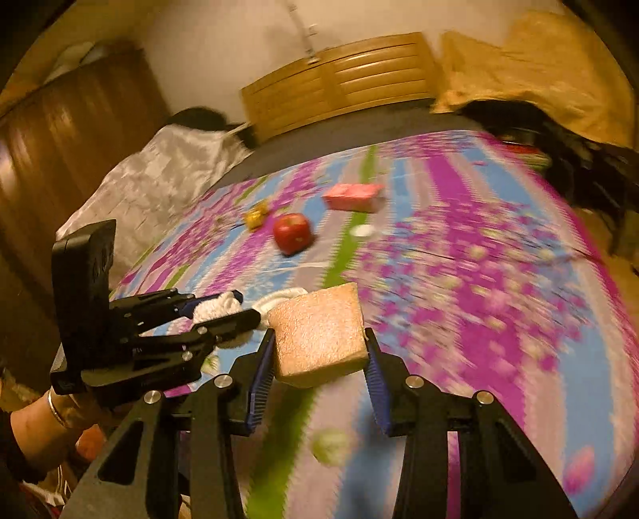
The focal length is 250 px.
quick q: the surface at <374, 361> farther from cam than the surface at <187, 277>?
No
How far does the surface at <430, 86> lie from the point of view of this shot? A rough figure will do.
Around 116 centimeters
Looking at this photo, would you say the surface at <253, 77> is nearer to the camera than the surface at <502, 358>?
No
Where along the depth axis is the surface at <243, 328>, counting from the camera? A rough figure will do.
Around 17 centimeters
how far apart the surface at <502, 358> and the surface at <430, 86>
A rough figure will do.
Around 174 centimeters
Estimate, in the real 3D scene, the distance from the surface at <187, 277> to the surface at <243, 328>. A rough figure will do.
Around 47 centimeters
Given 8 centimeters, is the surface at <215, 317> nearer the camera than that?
No
